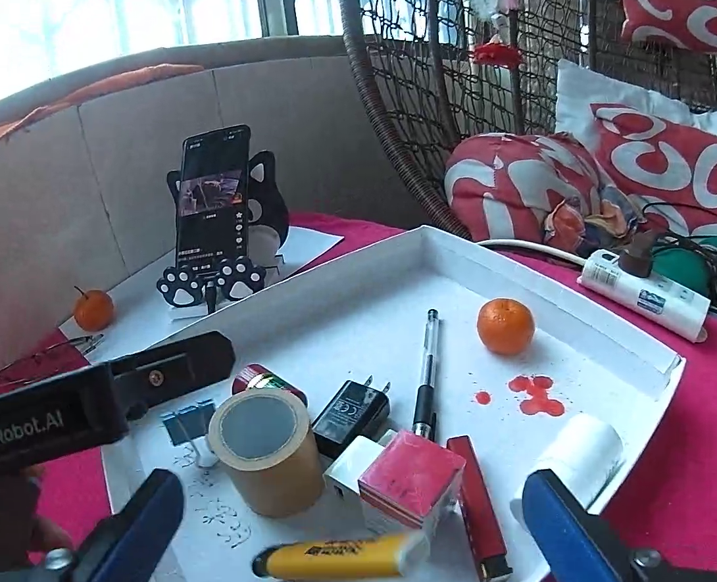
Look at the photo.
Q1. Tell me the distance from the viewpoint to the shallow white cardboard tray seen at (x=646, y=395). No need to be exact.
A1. About 22 cm from the camera.

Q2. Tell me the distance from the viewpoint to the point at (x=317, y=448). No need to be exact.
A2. About 19 cm from the camera.

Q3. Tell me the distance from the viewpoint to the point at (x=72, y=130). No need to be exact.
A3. About 35 cm from the camera.

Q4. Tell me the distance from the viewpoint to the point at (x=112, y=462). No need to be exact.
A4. About 18 cm from the camera.

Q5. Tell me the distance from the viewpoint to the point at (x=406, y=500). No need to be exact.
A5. About 14 cm from the camera.

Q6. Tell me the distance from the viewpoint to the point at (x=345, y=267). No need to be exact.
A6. About 33 cm from the camera.

